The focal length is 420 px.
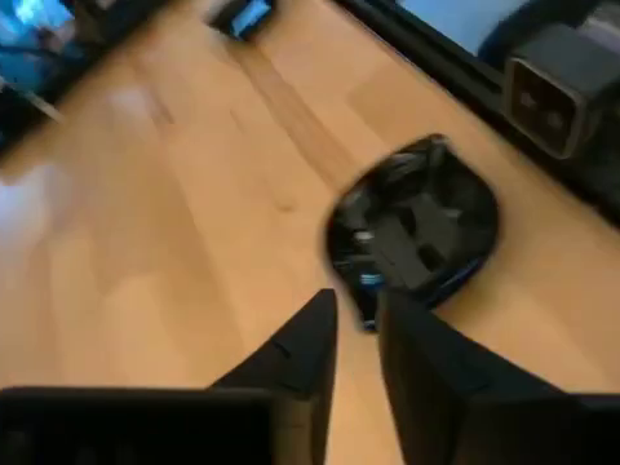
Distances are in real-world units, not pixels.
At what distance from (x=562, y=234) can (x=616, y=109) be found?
59 mm

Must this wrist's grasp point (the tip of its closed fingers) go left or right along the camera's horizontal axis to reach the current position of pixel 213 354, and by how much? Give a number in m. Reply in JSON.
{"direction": "left", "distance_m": 0.070}

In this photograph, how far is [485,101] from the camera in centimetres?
23.9

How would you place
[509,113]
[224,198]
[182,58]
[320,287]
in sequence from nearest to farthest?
[509,113] < [320,287] < [224,198] < [182,58]

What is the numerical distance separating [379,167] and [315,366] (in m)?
0.180

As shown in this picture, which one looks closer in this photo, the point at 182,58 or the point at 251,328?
the point at 251,328

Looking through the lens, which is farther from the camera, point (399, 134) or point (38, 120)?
point (38, 120)

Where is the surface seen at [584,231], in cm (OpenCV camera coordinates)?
(12.9, 0.0, 19.3)

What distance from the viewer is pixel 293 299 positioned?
0.246 m

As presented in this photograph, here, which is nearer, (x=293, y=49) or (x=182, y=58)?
(x=293, y=49)

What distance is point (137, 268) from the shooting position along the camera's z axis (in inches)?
12.45

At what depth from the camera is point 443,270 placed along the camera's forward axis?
19.6 centimetres

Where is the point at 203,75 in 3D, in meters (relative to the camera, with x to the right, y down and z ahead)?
(-0.098, -0.144, 0.386)

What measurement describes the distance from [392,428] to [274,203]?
0.514 feet

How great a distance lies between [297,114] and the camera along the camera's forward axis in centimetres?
31.1

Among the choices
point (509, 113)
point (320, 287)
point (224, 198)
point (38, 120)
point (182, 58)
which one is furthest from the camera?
point (38, 120)

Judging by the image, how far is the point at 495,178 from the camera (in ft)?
0.733

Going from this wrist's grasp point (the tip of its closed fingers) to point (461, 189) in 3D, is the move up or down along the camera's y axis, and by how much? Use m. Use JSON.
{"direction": "up", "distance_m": 0.042}

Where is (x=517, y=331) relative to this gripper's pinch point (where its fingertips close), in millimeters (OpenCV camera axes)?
(83, 25, 79)

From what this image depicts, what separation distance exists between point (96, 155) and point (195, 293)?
21.7 cm

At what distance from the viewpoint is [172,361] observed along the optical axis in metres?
0.265

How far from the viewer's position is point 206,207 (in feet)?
1.022

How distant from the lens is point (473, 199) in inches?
8.09

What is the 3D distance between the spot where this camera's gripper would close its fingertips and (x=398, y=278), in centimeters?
9.8

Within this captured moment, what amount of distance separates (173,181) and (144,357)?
0.139m

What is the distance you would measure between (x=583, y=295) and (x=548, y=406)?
176mm

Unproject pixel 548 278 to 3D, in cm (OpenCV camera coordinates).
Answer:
(11.1, 2.1, 19.2)
